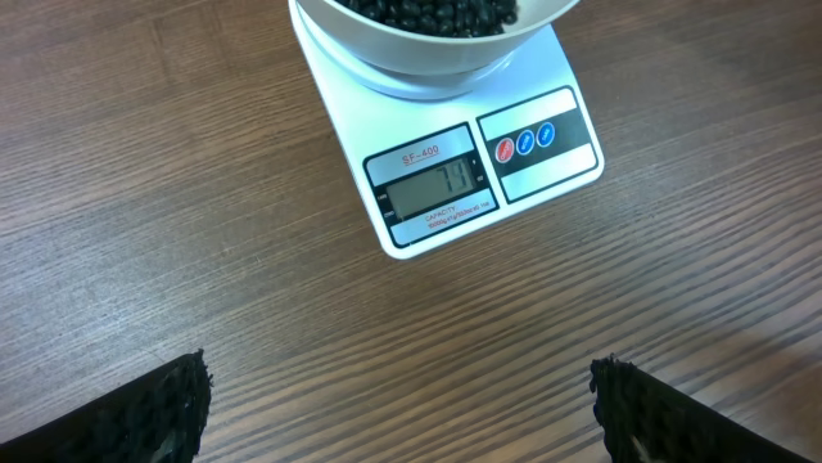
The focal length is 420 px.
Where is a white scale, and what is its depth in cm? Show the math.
Location: (469, 147)
Edges: (337, 134), (559, 45)
Size in pixels = √((559 - 337)² + (134 - 45)²) = 239 px
True size ≈ 15.0 cm
Distance = focal length · true size / size in pixels = 420 · 15.0 / 239 = 26.4 cm
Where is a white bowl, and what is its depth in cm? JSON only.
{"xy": [412, 53], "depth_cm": 17.6}
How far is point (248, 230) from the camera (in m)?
0.244
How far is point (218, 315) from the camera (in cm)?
23.7
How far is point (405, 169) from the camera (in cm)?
24.0
